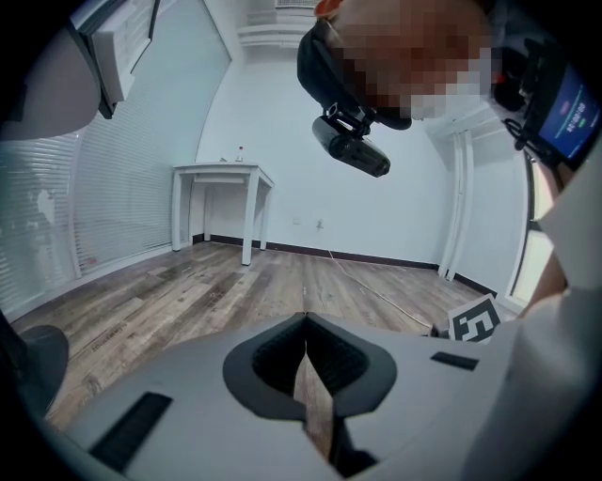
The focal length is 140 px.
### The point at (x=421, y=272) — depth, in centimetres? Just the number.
146.4

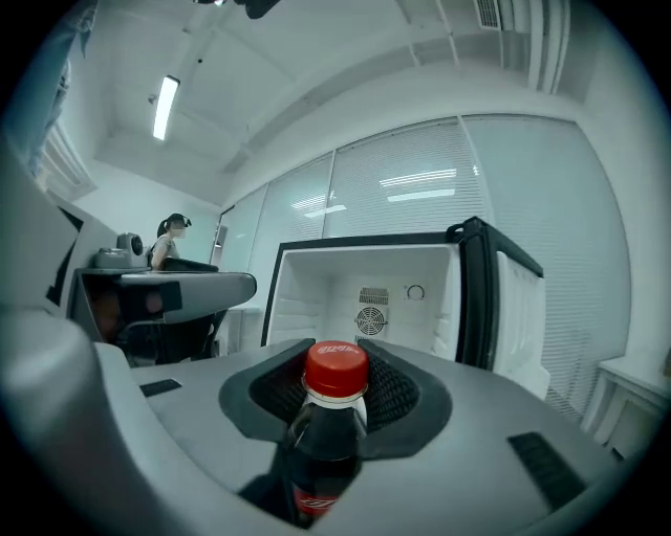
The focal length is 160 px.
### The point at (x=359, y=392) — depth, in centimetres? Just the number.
7.0

